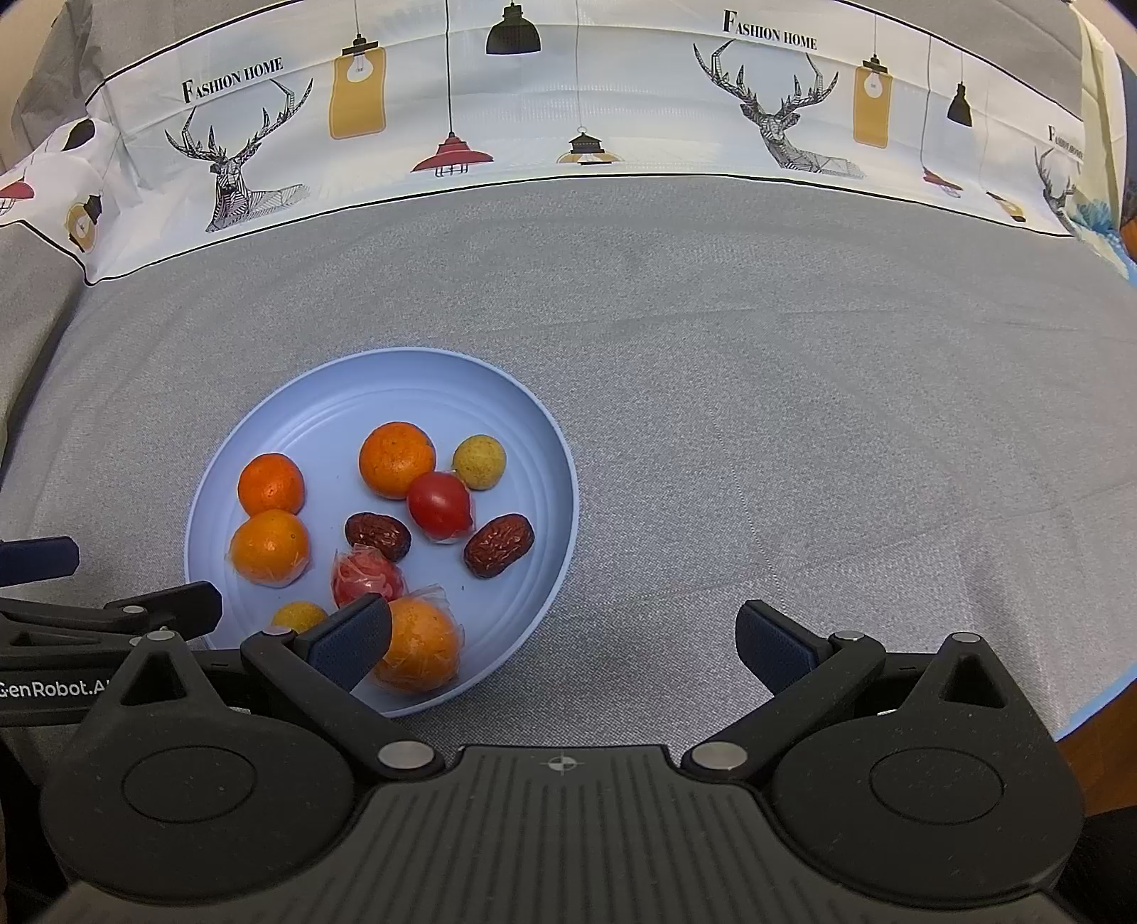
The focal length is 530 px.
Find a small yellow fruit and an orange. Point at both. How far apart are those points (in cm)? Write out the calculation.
Small yellow fruit: at (480, 460), depth ≈ 24.7 cm
Orange: at (396, 453), depth ≈ 24.0 cm
Offset across the image ≈ 3.9 cm
Depth offset = 24.7 − 24.0 = 0.7 cm
Straight-line distance = √(offset across the image² + depth offset²) = √(3.9² + 0.7²) = 4.0 cm
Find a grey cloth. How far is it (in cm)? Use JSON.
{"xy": [843, 409], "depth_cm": 28.8}
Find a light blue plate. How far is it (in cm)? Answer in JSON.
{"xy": [325, 412], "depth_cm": 27.9}
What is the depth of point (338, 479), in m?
0.260
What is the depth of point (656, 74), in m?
0.451
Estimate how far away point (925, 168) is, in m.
0.510
